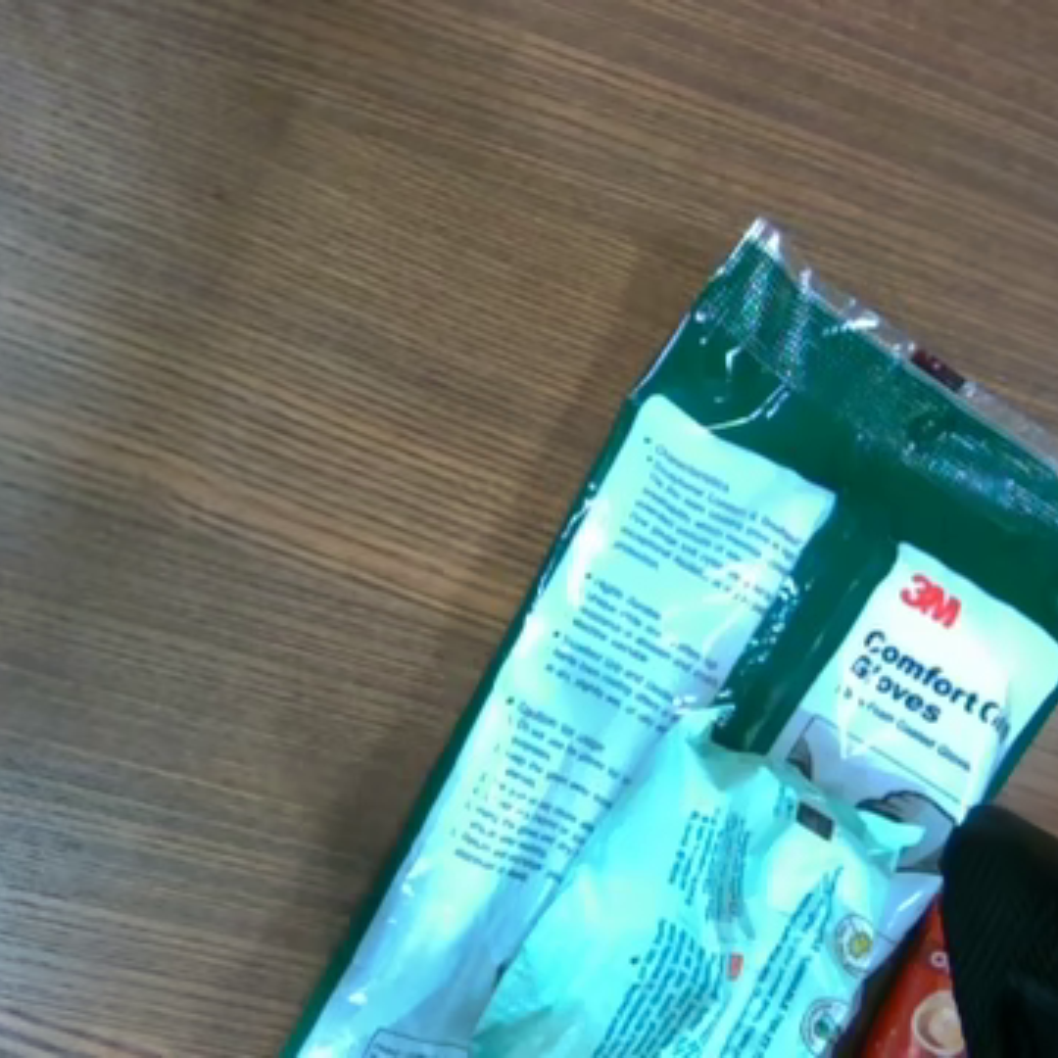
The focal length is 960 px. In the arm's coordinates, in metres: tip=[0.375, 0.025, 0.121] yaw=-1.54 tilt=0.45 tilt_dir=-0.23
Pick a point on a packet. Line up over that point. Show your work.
Packet: pixel (839, 545)
Spot straight below the gripper: (373, 656)
Error right in the picture ≈ 0.110 m
Error up in the picture ≈ 0.028 m
Picture right, in the arm's axes = (cos(yaw), sin(yaw)) = (cos(-1.54), sin(-1.54)) = (0.031, -1.000)
Picture up, in the arm's axes = (-sin(yaw), cos(yaw)) = (1.000, 0.031)
Move = error right × picture right + error up × picture up = 0.110 × (0.031, -1.000) + 0.028 × (1.000, 0.031) = (0.031, -0.109) m
Target = tip + move = (0.375, 0.025) + (0.031, -0.109) = (0.406, -0.084) m
Length of the move = √(0.031² + (-0.109)²) = 0.113 m
Already lined up (within 0.02 m)? 0.113 ≥ 0.02, so no
